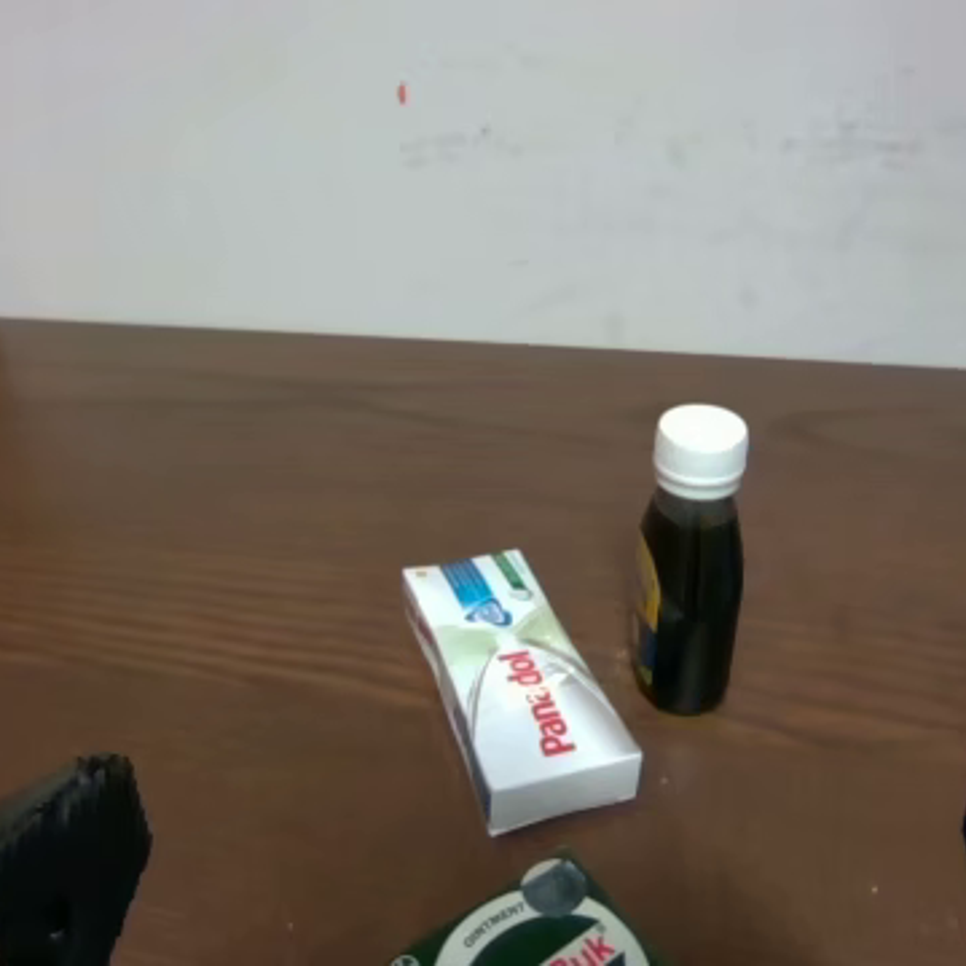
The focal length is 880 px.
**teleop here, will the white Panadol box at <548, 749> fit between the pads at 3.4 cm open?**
no

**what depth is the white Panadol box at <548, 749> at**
27.3 cm

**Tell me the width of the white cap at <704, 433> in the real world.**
2.8 cm

